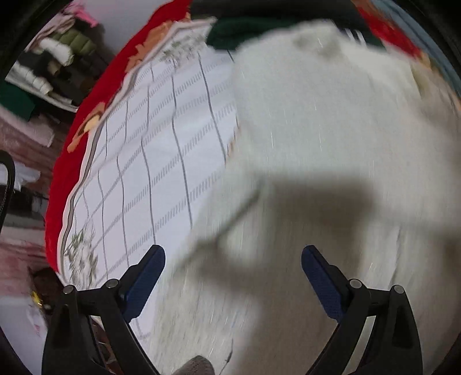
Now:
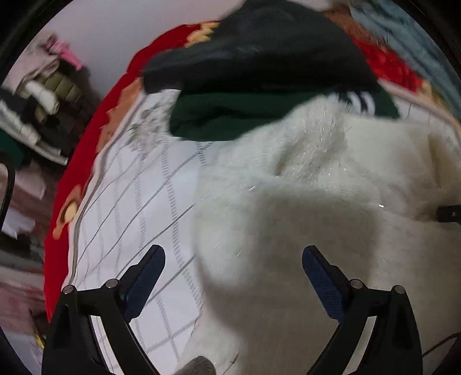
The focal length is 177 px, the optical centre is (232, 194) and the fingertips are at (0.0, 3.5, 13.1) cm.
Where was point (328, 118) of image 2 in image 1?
[327, 34]
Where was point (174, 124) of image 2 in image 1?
[214, 37]
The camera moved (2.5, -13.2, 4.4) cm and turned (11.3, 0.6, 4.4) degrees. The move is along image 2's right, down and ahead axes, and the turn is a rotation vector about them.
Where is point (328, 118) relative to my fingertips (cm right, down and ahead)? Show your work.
Same point in image 1: (327, 34)
Lens distortion: too large to triangulate
Depth ≈ 14.6 cm
Right of the camera ≈ 9.6 cm
Down from the camera ≈ -7.6 cm
Offset = (right, down, depth) - fingertips = (9.6, -7.6, 14.6) - (0.0, 3.5, 13.1) = (9.6, -11.1, 1.5) cm
Would closing now pinch that exact spot? no
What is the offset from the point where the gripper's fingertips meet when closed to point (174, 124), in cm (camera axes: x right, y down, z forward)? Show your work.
Same point in image 1: (214, 37)
Lens distortion: too large to triangulate
Depth ≈ 23.8 cm
Right of the camera ≈ -8.6 cm
Down from the camera ≈ -10.4 cm
Offset = (right, down, depth) - fingertips = (-8.6, -10.4, 23.8) - (0.0, 3.5, 13.1) = (-8.6, -13.9, 10.7) cm
Would closing now pinch that exact spot? no
